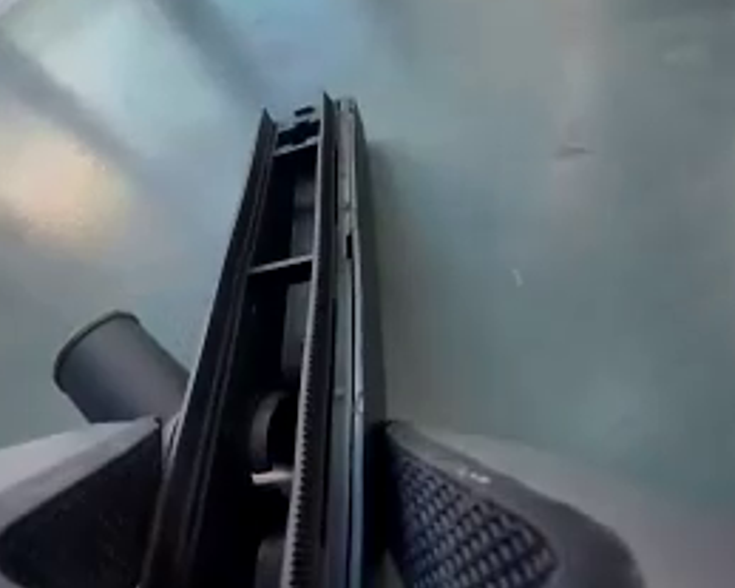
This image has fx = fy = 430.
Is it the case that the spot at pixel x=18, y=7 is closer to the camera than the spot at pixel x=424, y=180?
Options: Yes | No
No
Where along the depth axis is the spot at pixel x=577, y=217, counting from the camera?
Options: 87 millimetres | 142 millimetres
142 millimetres
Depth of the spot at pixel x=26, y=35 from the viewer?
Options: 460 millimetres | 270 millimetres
460 millimetres
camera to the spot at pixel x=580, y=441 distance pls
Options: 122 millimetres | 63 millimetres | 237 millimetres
122 millimetres
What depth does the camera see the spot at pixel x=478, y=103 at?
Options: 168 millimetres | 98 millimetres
168 millimetres
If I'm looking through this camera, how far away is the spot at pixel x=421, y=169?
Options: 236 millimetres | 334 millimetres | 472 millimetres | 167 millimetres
167 millimetres
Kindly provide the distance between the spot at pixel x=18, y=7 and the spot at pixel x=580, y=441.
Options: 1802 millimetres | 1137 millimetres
1137 millimetres
